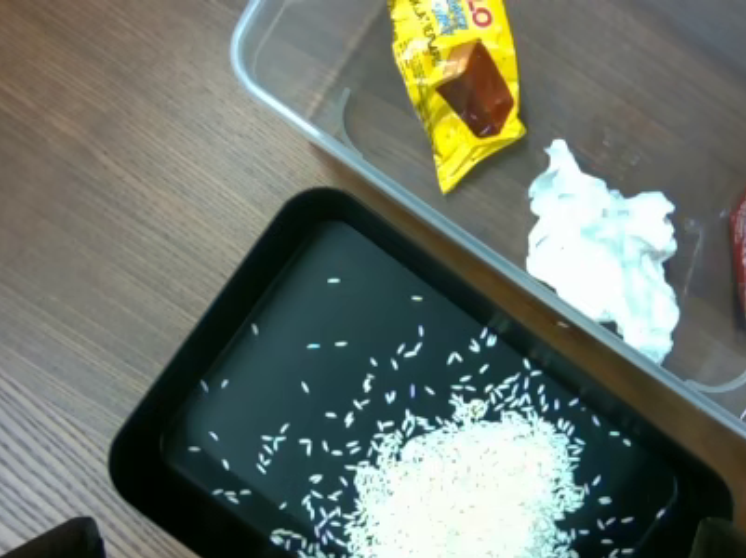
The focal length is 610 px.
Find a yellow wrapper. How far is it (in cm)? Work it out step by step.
Location: (452, 38)
Edge pixels: (411, 98), (517, 71)
Size in pixels = sqrt((517 - 411)^2 + (98 - 71)^2) = 109 px
Real size: about 5.3 cm
Depth = focal length * real size / size in pixels = 610 * 5.3 / 109 = 29.7 cm
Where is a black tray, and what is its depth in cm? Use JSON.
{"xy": [333, 285], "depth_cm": 33.0}
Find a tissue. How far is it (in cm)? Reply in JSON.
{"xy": [601, 235], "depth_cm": 29.5}
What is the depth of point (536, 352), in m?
0.327
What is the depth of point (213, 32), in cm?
32.9
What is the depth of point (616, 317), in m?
0.291
